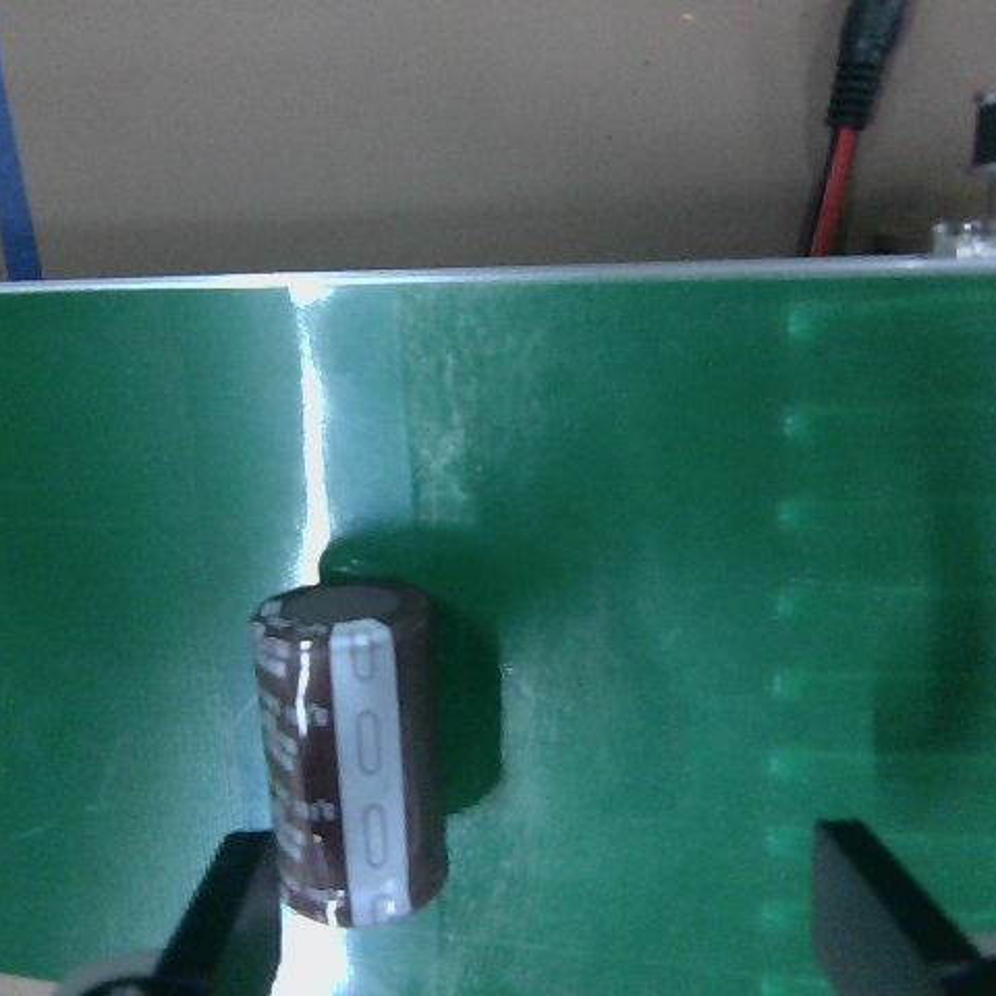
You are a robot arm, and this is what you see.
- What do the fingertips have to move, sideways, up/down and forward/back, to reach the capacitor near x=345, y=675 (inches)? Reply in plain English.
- Looks like 1.2 in left, 1.2 in up and 0.2 in back.
